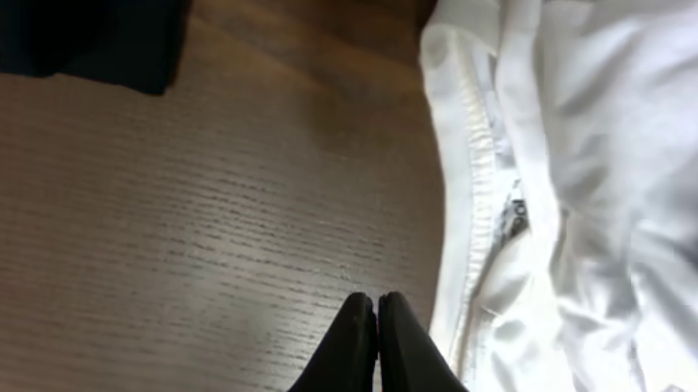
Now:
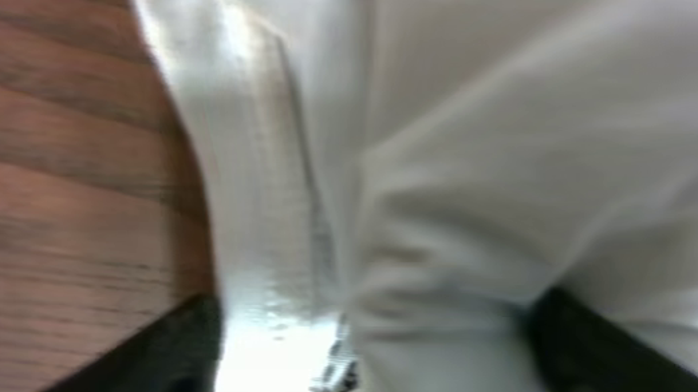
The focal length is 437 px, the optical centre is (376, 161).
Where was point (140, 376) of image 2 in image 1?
on the gripper
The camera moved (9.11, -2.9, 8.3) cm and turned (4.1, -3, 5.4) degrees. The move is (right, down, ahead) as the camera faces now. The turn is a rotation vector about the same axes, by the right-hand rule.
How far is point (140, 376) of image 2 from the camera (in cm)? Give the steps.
In image 1: it moves with the camera, so can't triangulate
Depth ≈ 6.4 cm
